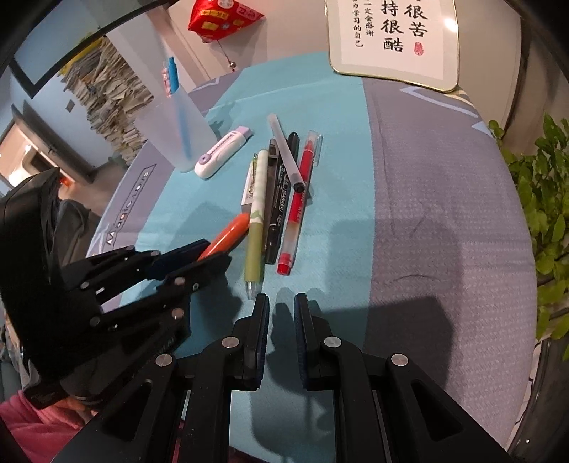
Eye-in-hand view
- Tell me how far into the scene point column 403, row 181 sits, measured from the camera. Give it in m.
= 0.152
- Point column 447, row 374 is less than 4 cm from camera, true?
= No.
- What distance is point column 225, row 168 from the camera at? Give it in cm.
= 22.6
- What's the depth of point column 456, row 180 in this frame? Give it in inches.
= 5.3
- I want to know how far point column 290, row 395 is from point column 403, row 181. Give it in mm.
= 175
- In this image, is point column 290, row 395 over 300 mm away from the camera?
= No.
